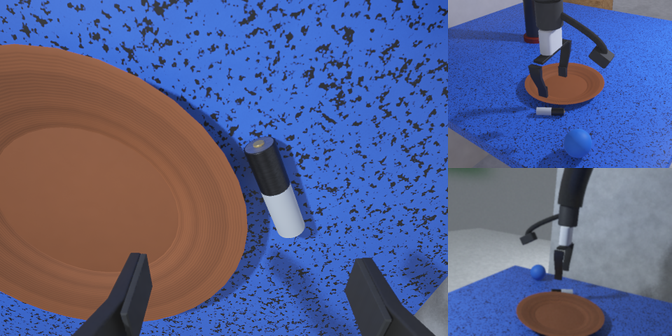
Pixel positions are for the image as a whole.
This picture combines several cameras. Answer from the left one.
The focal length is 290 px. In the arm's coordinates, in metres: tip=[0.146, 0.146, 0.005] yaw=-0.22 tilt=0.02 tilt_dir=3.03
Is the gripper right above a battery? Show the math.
Battery: at (274, 186)
Going straight down, the gripper lands at: (245, 178)
Error right in the image ≈ 0.016 m
Error up in the image ≈ 0.008 m (measured parallel to the ground, though from here the point appears below the landing spot)
Image right, in the arm's axes = (cos(yaw), sin(yaw)) = (cos(-0.22), sin(-0.22)) = (0.976, -0.218)
Image up, in the arm's axes = (-sin(yaw), cos(yaw)) = (0.218, 0.976)
Move = error right × image right + error up × image up = 0.016 × (0.976, -0.218) + 0.008 × (0.218, 0.976) = (0.017, 0.004) m
Goal = tip + move = (0.146, 0.146) + (0.017, 0.004) = (0.163, 0.150) m
Length of the move = √(0.017² + 0.004²) = 0.017 m
Lined up (within 0.02 m)? 0.017 < 0.02, so yes
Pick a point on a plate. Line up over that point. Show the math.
Plate: at (108, 187)
Going straight down, the gripper lands at: (245, 178)
Error right in the image ≈ -0.087 m
Error up in the image ≈ -0.008 m
Image right, in the arm's axes = (cos(yaw), sin(yaw)) = (cos(-0.22), sin(-0.22)) = (0.976, -0.218)
Image up, in the arm's axes = (-sin(yaw), cos(yaw)) = (0.218, 0.976)
Move = error right × image right + error up × image up = -0.087 × (0.976, -0.218) + (-0.008) × (0.218, 0.976) = (-0.087, 0.011) m
Goal = tip + move = (0.146, 0.146) + (-0.087, 0.011) = (0.059, 0.157) m
Length of the move = √((-0.087)² + 0.011²) = 0.088 m
Lined up to begin with (within 0.02 m)? 0.088 ≥ 0.02, so no
